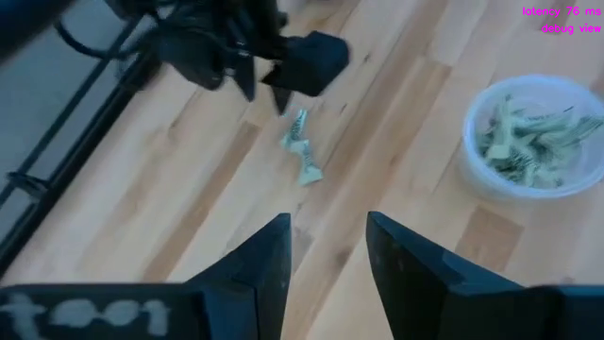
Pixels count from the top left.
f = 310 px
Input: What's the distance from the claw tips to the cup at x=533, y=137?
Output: ~26.1 centimetres
